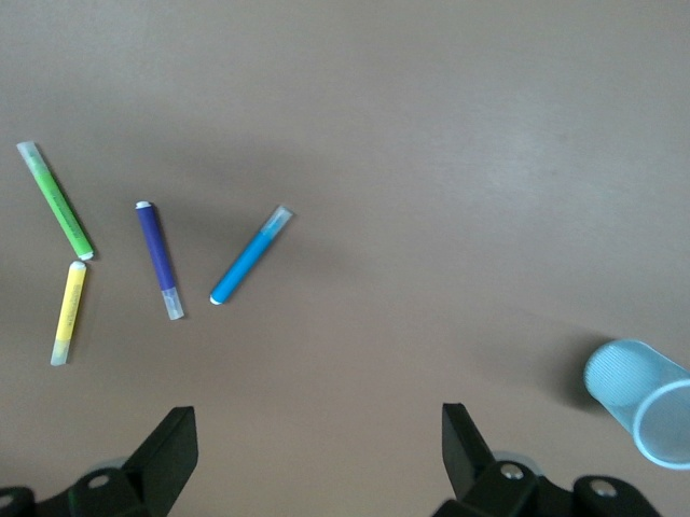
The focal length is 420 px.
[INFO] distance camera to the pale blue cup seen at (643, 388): 38 centimeters.
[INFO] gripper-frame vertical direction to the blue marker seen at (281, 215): Up.
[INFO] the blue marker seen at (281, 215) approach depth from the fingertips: 28 centimeters.
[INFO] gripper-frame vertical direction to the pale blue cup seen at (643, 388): Down.
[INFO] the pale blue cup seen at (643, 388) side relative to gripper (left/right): Right.
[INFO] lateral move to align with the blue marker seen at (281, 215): Left 5 centimeters.
